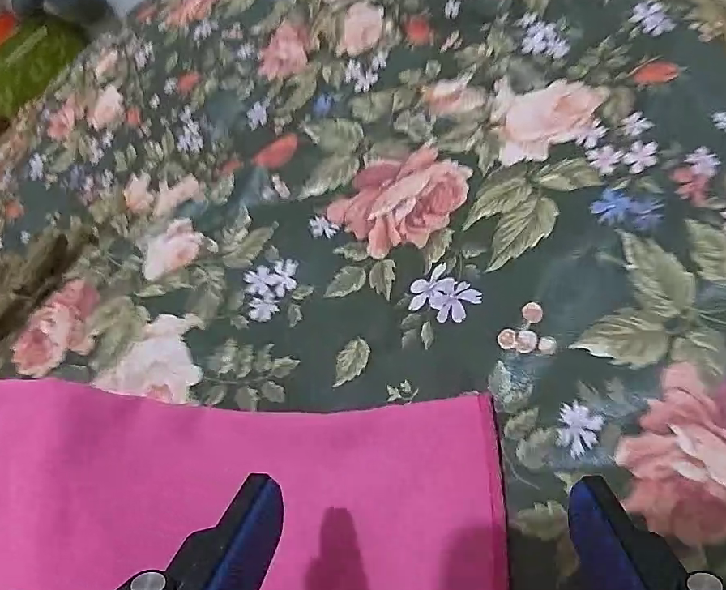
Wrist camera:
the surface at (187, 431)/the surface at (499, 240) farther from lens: The surface at (499, 240).
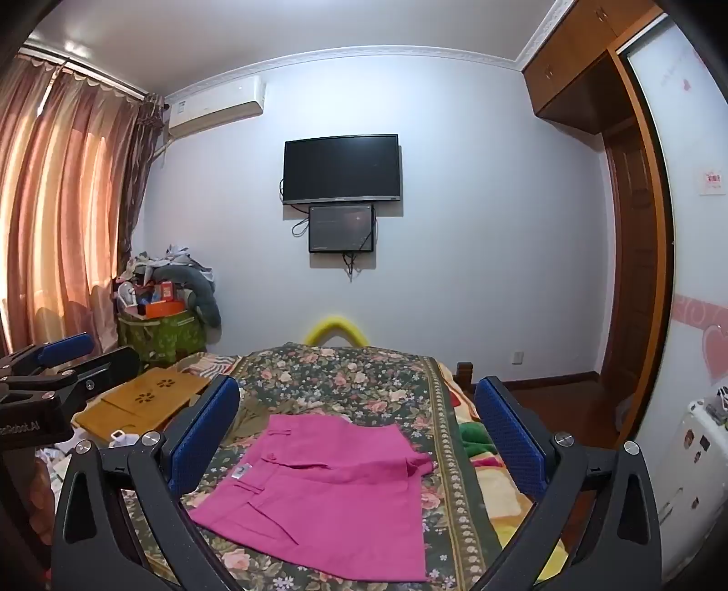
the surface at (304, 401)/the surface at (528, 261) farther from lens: The surface at (528, 261).
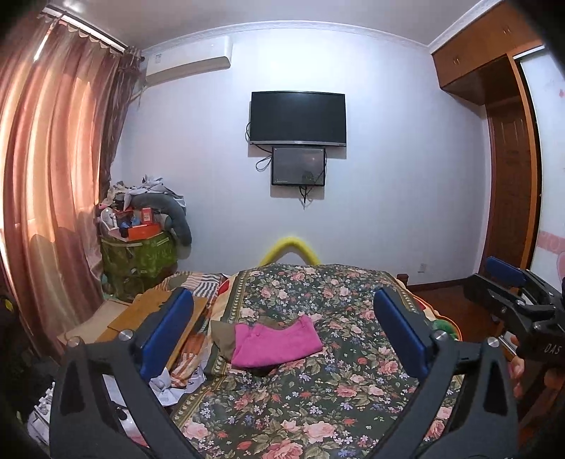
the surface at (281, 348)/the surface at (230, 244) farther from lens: The surface at (230, 244).
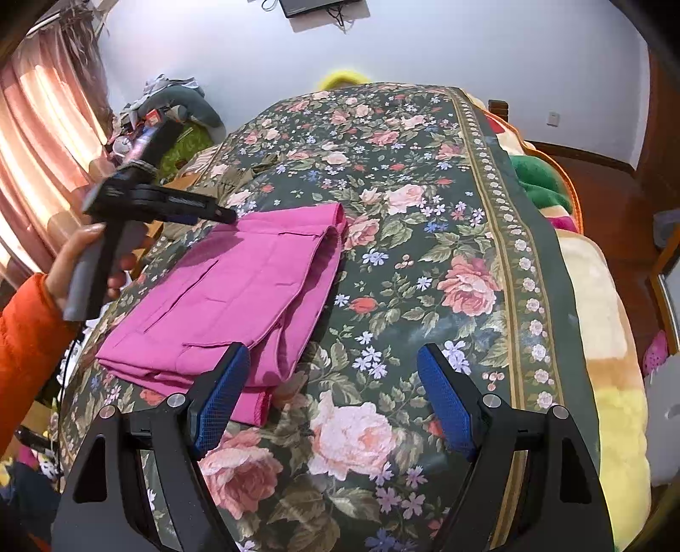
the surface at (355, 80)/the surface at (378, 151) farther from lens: The surface at (355, 80).
